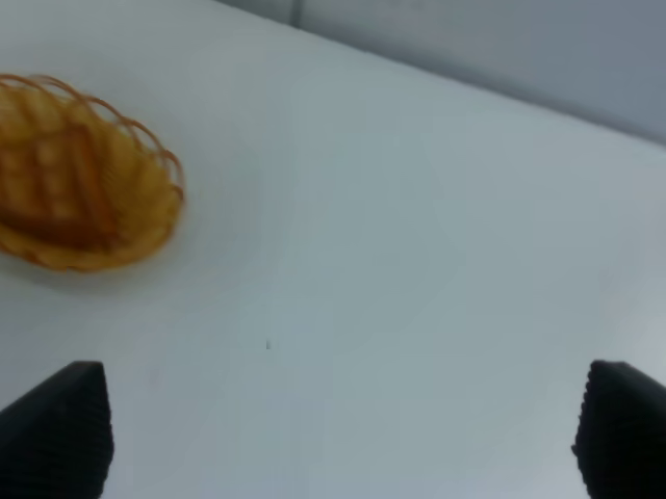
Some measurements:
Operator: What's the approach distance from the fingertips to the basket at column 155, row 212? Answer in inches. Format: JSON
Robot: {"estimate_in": 12.3}
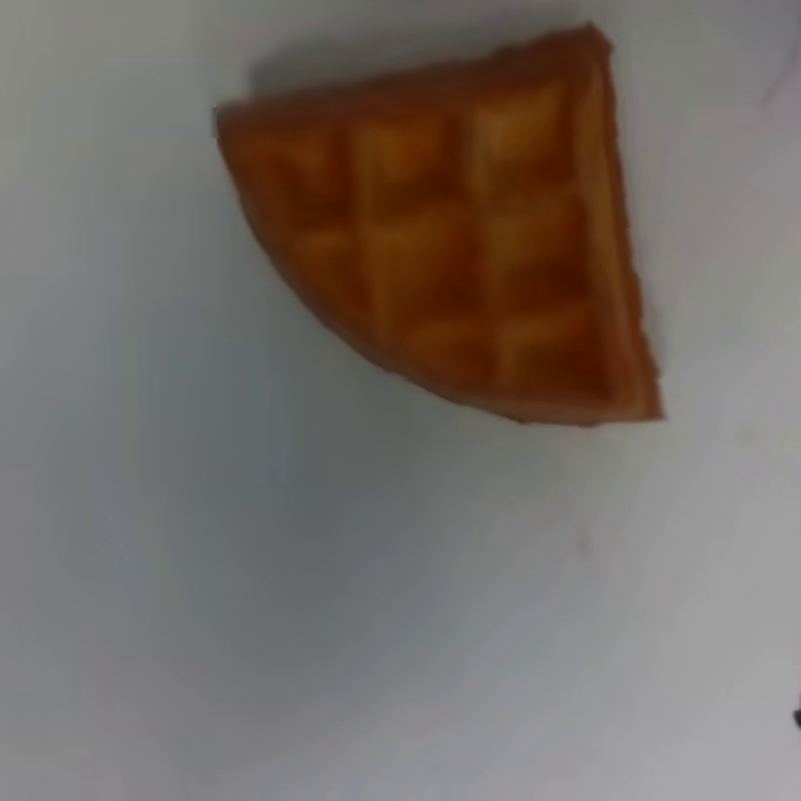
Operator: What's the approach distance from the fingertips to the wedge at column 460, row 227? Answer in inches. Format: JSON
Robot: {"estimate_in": 4.8}
